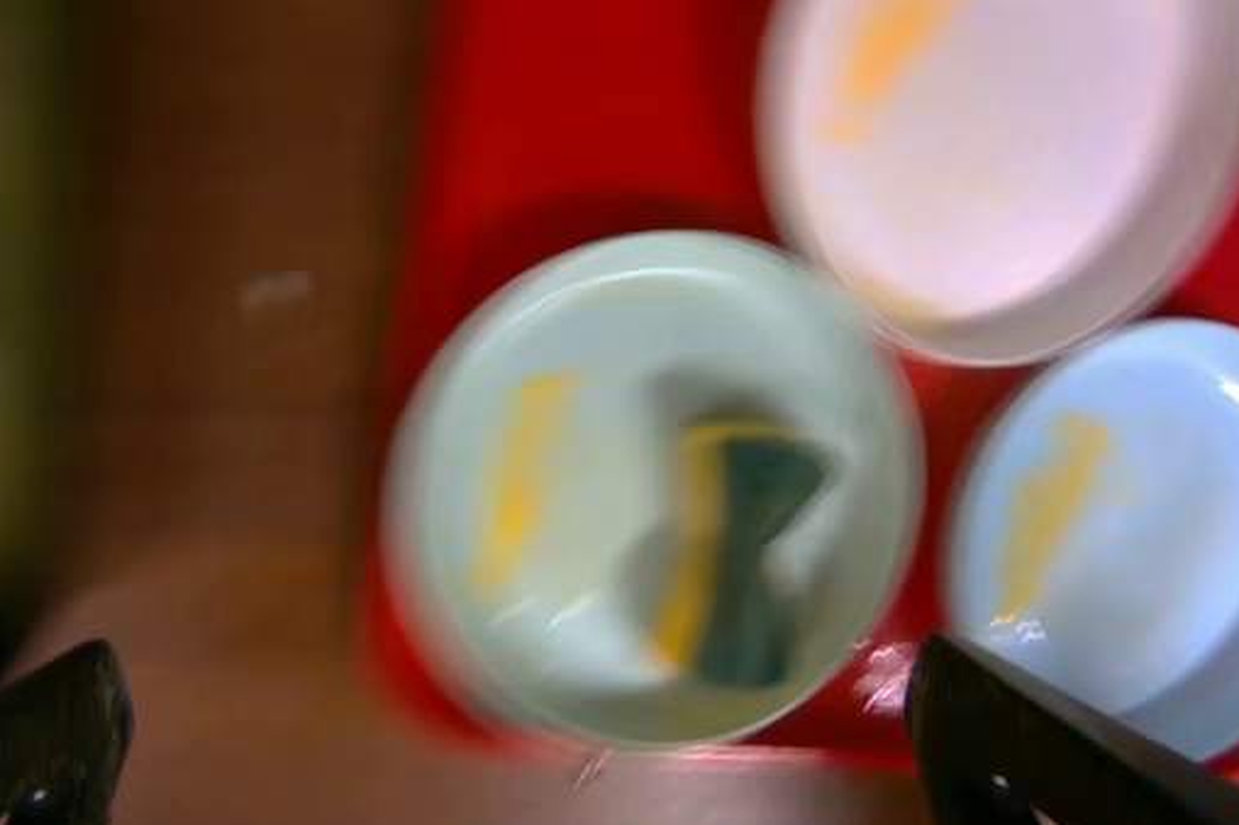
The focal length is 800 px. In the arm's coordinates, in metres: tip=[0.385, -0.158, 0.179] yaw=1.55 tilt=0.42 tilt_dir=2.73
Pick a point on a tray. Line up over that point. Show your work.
Tray: at (589, 120)
Where the gripper would land: (428, 457)
Error right in the picture ≈ 0.057 m
Error up in the picture ≈ 0.120 m
Picture right, in the arm's axes = (cos(yaw), sin(yaw)) = (cos(1.55), sin(1.55)) = (0.021, 1.000)
Picture up, in the arm's axes = (-sin(yaw), cos(yaw)) = (-1.000, 0.021)
Move = error right × picture right + error up × picture up = 0.057 × (0.021, 1.000) + 0.120 × (-1.000, 0.021) = (-0.119, 0.060) m
Target = tip + move = (0.385, -0.158) + (-0.119, 0.060) = (0.266, -0.098) m
Distance to move = √((-0.119)² + 0.060²) = 0.133 m
Lined up before the move (within 0.02 m)? 0.133 ≥ 0.02, so no
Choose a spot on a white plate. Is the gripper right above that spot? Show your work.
White plate: at (1152, 628)
Where the gripper would land: (428, 457)
Error right in the picture ≈ 0.318 m
Error up in the picture ≈ -0.079 m
Picture right, in the arm's axes = (cos(yaw), sin(yaw)) = (cos(1.55), sin(1.55)) = (0.021, 1.000)
Picture up, in the arm's axes = (-sin(yaw), cos(yaw)) = (-1.000, 0.021)
Move = error right × picture right + error up × picture up = 0.318 × (0.021, 1.000) + (-0.079) × (-1.000, 0.021) = (0.086, 0.316) m
Target = tip + move = (0.385, -0.158) + (0.086, 0.316) = (0.471, 0.158) m
Distance to move = √(0.086² + 0.316²) = 0.327 m
Lined up (within 0.02 m)? 0.327 ≥ 0.02, so no
